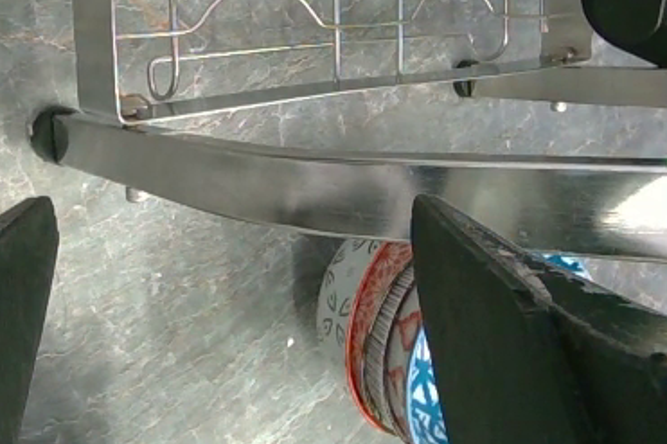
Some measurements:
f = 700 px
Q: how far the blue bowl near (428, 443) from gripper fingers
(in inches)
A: about 7.8 in
